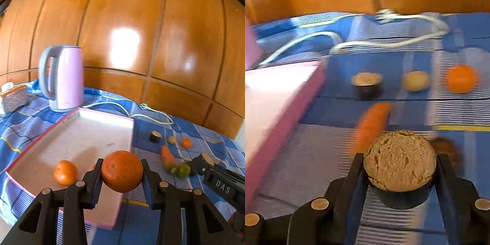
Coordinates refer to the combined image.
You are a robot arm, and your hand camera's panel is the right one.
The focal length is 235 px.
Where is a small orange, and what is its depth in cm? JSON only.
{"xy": [462, 78], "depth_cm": 25.9}
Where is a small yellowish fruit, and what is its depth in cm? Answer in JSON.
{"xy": [416, 81], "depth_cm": 27.9}
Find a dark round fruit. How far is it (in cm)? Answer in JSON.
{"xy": [446, 147], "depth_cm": 18.6}
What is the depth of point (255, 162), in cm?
18.6
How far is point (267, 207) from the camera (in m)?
0.17
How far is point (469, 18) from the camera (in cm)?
42.6
